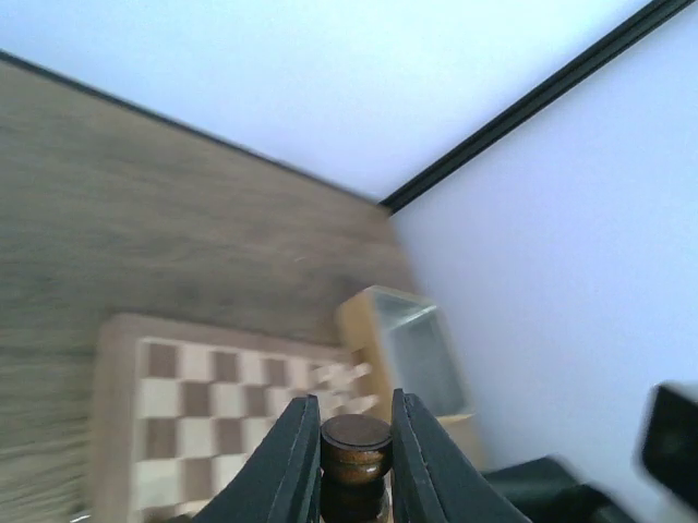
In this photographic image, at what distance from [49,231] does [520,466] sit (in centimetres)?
39.5

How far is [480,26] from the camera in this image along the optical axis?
1.981ft

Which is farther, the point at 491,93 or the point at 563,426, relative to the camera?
the point at 491,93

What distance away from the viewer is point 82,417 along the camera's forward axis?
1.022ft

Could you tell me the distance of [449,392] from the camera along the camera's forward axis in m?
0.647

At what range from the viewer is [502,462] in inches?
28.50

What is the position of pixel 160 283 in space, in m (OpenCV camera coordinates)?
(-0.188, 0.018, 0.416)

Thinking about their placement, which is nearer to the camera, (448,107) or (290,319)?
(290,319)

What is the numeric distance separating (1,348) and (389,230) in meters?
0.658

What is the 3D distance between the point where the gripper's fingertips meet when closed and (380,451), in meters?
0.008

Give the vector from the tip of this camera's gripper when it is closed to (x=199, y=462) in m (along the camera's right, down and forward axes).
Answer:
(-0.121, 0.120, 0.237)

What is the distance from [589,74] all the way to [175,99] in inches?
26.23

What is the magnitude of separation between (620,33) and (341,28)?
474mm

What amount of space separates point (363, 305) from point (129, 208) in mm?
296

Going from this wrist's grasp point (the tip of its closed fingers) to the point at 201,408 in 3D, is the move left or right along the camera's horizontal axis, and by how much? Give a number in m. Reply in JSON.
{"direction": "left", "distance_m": 0.128}

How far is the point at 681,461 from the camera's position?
0.162 meters

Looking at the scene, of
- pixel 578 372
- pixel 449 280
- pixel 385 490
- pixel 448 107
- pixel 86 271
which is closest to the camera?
pixel 385 490

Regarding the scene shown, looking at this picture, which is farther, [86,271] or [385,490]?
[86,271]

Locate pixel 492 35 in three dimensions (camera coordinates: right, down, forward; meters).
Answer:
(0.204, -0.338, 0.622)

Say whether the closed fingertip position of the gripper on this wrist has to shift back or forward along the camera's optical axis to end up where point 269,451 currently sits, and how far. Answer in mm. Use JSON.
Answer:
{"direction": "back", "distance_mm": 29}

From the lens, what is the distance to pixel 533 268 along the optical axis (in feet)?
2.433

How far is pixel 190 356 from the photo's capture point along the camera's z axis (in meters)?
0.371

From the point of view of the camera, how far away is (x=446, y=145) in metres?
0.830

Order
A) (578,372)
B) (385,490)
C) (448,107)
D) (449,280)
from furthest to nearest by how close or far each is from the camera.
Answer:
(449,280) > (448,107) > (578,372) > (385,490)

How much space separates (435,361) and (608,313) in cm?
27.8

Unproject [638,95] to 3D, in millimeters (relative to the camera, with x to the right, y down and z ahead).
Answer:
(454, -271, 672)

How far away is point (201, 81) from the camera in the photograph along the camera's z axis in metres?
0.539
